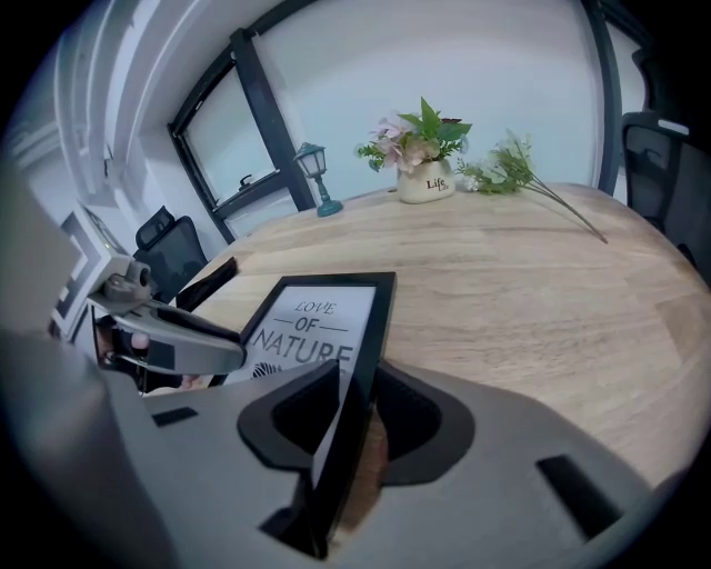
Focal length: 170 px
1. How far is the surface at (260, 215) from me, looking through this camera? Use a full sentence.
The camera sees the surface at (260, 215) at a depth of 103.9 centimetres.
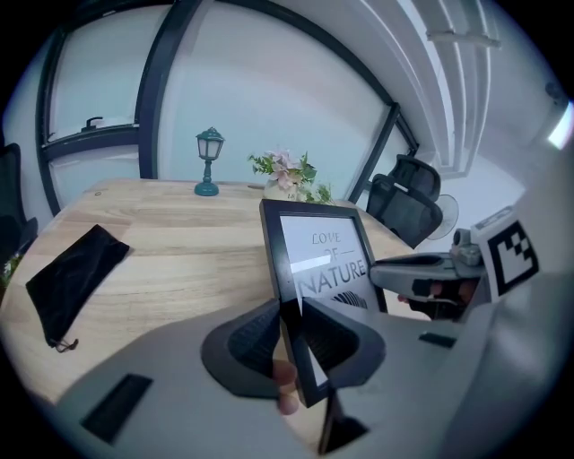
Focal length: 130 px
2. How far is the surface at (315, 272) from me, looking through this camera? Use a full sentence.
The camera sees the surface at (315, 272) at a depth of 12.9 centimetres.
